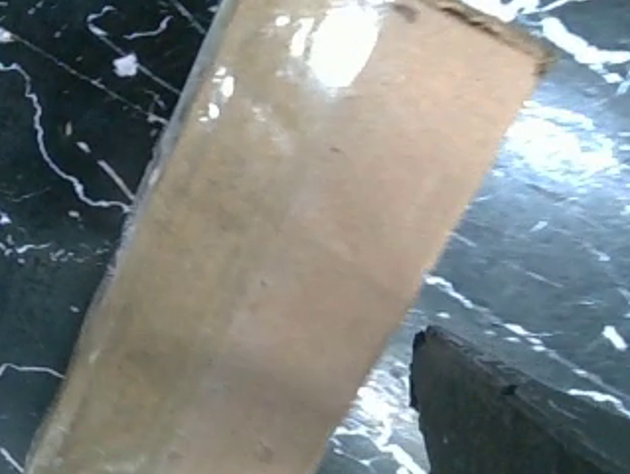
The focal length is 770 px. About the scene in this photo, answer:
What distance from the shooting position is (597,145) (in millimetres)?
231

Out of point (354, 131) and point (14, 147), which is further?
point (14, 147)

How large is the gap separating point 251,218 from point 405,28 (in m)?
0.04

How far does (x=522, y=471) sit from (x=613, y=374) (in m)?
0.16

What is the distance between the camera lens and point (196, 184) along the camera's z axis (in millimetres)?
130

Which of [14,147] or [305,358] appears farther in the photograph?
[14,147]

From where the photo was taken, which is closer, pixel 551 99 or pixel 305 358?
pixel 305 358

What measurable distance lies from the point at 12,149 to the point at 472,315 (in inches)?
5.73

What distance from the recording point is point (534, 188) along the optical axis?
23.2 centimetres

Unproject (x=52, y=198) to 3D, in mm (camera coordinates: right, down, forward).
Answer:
(-78, -11, 220)

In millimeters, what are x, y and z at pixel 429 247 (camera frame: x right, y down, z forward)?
(19, 2, 137)

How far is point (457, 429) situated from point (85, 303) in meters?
0.14

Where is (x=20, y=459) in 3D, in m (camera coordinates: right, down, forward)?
(-0.096, 0.073, 0.240)

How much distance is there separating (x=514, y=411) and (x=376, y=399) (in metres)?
0.14

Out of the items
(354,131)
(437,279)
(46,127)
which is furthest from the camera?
(437,279)

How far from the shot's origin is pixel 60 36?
20.9cm

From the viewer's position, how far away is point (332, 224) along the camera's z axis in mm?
134

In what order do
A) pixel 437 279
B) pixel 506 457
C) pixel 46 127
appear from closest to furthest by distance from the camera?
1. pixel 506 457
2. pixel 46 127
3. pixel 437 279

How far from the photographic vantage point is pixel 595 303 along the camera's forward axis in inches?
9.56

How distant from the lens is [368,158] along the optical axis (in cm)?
13.2

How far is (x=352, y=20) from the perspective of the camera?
0.13m

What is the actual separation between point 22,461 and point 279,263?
0.505ft

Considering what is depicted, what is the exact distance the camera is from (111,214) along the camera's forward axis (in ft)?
0.73
